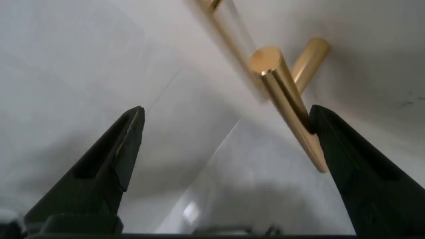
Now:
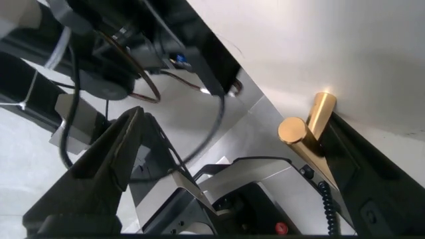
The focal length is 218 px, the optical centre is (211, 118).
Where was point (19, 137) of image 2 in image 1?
out of view
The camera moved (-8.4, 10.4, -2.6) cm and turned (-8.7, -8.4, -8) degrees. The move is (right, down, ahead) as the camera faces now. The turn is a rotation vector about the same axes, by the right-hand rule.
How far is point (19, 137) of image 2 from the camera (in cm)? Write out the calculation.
Match in image 1: out of view, so can't triangulate
Depth ≈ 68.1 cm
